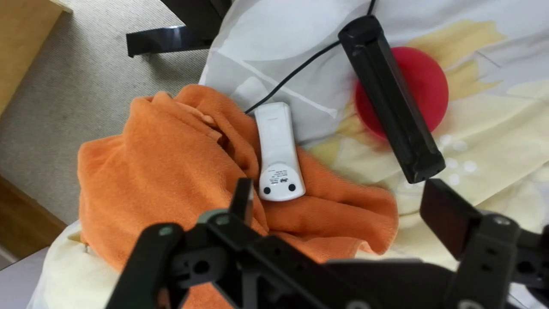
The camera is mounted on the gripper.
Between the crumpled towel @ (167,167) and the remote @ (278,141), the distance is 0.144 meters.
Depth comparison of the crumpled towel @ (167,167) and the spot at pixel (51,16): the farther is the spot at pixel (51,16).
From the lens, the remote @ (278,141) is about 0.418 meters away.
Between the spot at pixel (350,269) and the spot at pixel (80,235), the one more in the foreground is the spot at pixel (350,269).
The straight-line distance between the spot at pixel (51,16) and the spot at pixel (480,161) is 1.383 meters.
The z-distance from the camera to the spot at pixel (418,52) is 0.384 meters.
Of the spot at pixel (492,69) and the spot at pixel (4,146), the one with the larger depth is the spot at pixel (4,146).
